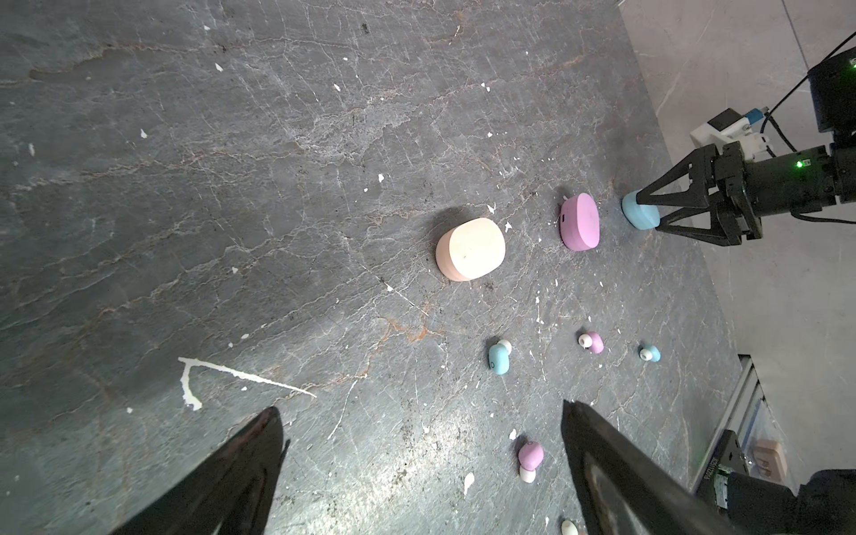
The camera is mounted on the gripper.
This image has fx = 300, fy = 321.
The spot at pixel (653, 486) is 16.1 cm above the table.
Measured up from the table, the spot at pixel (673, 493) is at 16.3 cm.
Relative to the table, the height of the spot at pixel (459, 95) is 0.0 cm.
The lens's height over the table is 19.6 cm.
